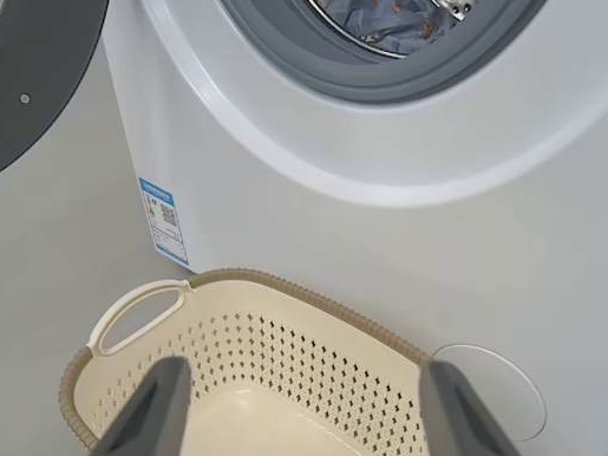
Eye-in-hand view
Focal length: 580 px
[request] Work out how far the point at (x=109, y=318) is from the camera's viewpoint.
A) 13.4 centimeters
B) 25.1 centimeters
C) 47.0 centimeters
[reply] C)
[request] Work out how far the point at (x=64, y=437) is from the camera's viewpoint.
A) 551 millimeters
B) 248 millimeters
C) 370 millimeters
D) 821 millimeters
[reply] A)
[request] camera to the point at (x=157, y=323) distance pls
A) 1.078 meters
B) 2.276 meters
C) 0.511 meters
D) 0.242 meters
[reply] C)
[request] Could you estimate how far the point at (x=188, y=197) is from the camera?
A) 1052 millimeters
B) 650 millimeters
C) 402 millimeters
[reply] B)
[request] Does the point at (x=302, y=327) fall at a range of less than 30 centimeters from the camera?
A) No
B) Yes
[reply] A)
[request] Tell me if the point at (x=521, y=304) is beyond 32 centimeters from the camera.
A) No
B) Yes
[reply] B)
